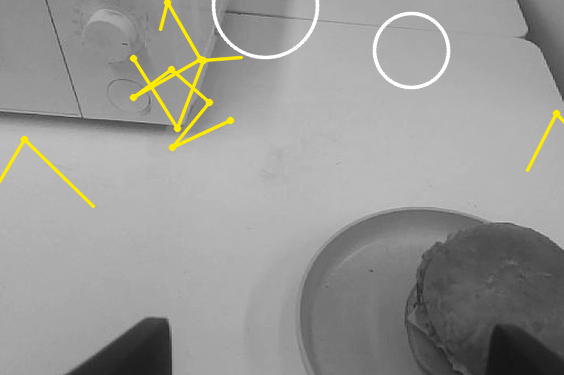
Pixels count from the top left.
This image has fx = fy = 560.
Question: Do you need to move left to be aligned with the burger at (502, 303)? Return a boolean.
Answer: false

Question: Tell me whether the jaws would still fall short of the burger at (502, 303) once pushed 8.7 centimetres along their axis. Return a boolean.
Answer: true

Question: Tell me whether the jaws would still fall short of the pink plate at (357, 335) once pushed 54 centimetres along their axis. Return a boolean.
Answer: false

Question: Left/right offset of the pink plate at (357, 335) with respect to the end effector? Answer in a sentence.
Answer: It comes to 2.0 centimetres to the right.

